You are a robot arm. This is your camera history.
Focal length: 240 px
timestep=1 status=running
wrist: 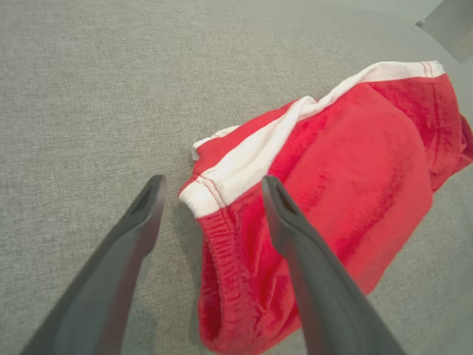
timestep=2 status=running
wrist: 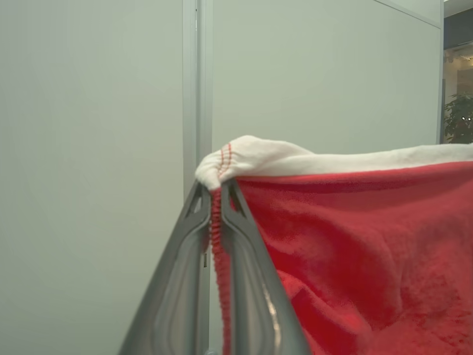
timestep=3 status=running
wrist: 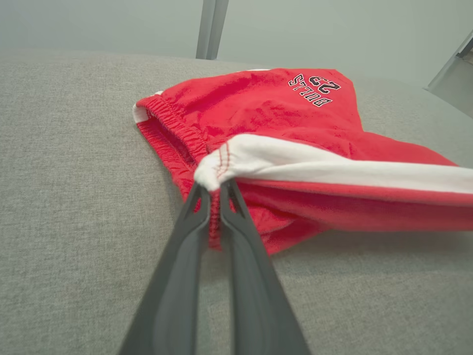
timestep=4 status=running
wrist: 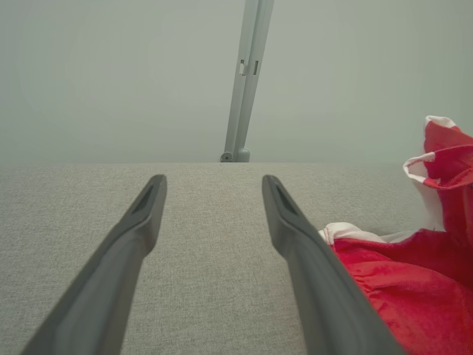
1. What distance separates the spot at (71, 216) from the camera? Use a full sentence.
From the lens, the spot at (71, 216) is about 246 millimetres away.
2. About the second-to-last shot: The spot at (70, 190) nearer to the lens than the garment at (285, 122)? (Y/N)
Y
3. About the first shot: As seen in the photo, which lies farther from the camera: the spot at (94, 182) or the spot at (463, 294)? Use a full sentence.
For the spot at (94, 182) versus the spot at (463, 294), the deeper object is the spot at (463, 294).
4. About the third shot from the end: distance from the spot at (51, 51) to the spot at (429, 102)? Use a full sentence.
The real-world distance between the spot at (51, 51) and the spot at (429, 102) is approximately 1200 millimetres.
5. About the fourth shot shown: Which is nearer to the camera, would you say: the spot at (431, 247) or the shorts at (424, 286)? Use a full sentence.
When the spot at (431, 247) and the shorts at (424, 286) are compared by distance to the camera, the closer is the shorts at (424, 286).
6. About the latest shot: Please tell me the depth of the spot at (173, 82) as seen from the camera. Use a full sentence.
Seen from the camera, the spot at (173, 82) lies at a depth of 577 millimetres.
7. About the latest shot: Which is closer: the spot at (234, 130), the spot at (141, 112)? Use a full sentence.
Of the spot at (234, 130) and the spot at (141, 112), the lower depth value goes to the spot at (141, 112).
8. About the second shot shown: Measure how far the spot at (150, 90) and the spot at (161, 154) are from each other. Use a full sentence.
The vector from the spot at (150, 90) to the spot at (161, 154) has a length of 133 millimetres.
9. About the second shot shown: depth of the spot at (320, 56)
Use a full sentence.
The distance from the camera to the spot at (320, 56) is 696 millimetres.
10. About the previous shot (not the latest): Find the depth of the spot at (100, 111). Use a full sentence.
Seen from the camera, the spot at (100, 111) lies at a depth of 210 millimetres.
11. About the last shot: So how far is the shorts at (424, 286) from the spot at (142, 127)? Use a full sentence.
Taking depth into account, the shorts at (424, 286) and the spot at (142, 127) are 611 millimetres apart.
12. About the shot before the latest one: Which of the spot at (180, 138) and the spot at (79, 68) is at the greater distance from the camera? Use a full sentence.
For the spot at (180, 138) versus the spot at (79, 68), the deeper object is the spot at (79, 68).
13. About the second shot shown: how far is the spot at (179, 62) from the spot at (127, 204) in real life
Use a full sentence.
A string stretched from the spot at (127, 204) to the spot at (179, 62) would measure 322 millimetres.
